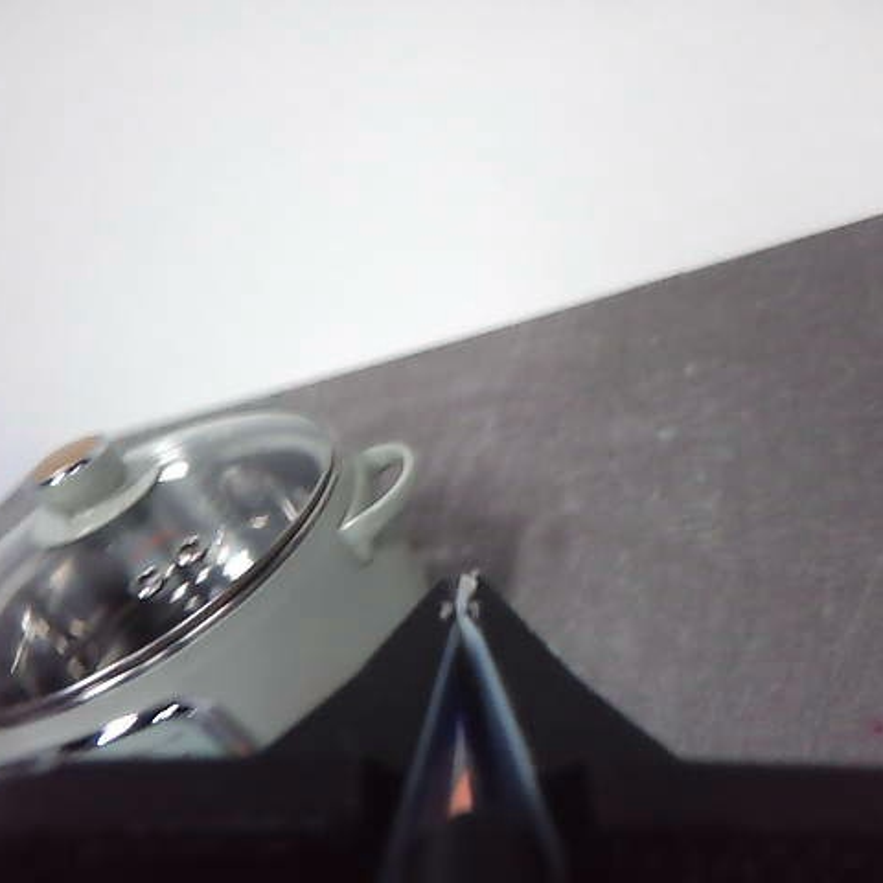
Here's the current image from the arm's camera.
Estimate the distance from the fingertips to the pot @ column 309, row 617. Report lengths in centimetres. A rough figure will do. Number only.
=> 26
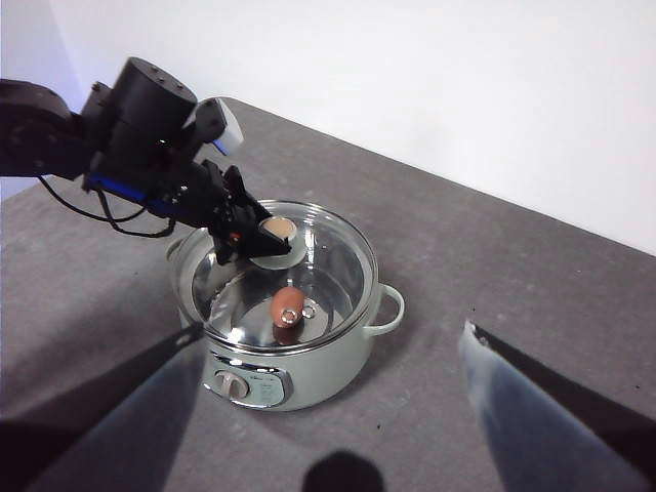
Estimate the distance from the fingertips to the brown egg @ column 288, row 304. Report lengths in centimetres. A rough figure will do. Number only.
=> 44
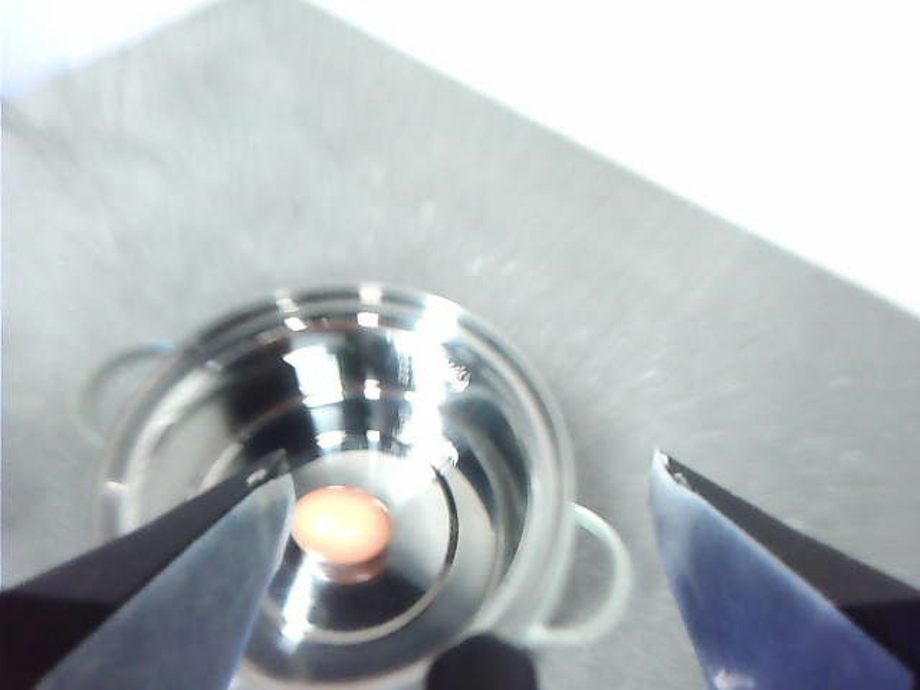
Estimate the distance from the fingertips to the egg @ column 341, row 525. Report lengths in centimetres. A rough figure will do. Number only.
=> 28
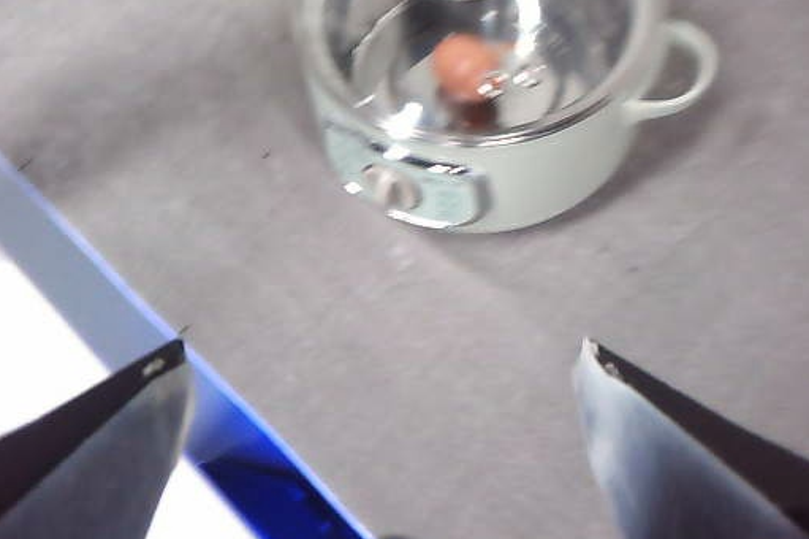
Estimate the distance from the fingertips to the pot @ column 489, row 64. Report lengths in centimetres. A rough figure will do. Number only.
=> 34
